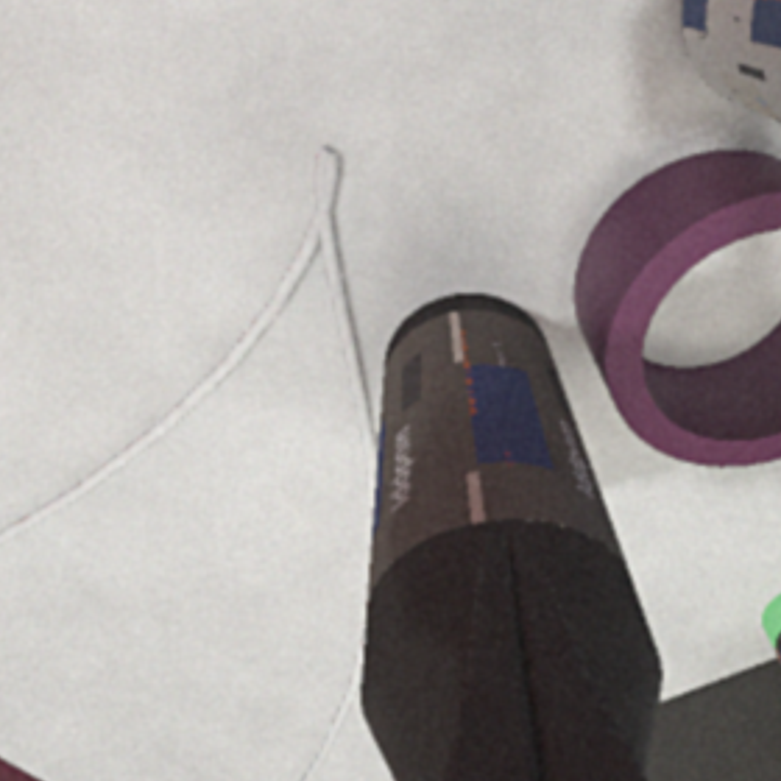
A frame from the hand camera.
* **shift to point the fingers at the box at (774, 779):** Right: 148 mm, down: 253 mm.
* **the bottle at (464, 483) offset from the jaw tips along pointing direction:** 34 mm.
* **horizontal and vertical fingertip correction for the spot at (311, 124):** Left: 53 mm, up: 45 mm.
